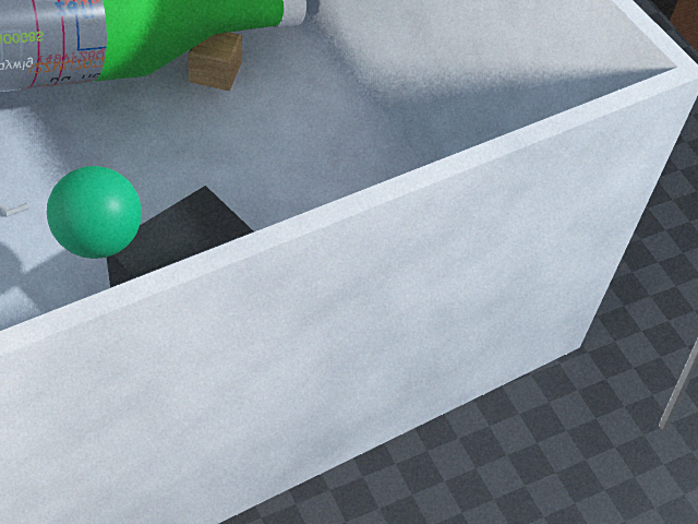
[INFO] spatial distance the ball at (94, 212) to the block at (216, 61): 19.5cm.
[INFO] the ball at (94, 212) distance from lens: 58.6cm.
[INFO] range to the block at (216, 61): 74.5cm.
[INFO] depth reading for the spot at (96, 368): 42.0cm.
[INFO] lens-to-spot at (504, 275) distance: 54.3cm.
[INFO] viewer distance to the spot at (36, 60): 65.9cm.
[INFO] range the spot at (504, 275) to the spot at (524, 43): 13.1cm.
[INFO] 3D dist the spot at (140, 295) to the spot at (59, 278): 27.9cm.
